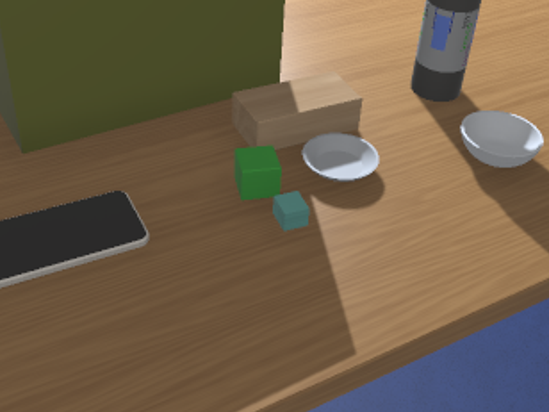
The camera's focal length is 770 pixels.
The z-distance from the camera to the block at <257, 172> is 0.722 metres.
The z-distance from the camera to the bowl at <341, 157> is 0.795 metres.
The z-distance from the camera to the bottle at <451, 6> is 0.817 metres.
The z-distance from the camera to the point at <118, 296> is 0.642 metres.
